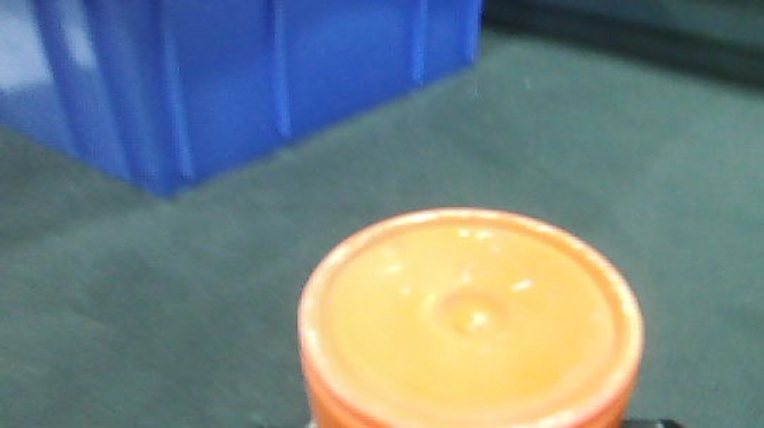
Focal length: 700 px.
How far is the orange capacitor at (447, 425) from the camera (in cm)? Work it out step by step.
Real size ~ 3.7 cm
Endpoints: (313, 425), (620, 425)
Size in pixels = 620 - 313 = 307 px
Depth = focal length * real size / size in pixels = 700 * 3.7 / 307 = 8.4 cm
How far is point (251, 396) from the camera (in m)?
0.363
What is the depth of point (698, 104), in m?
0.744
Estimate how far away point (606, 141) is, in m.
0.655
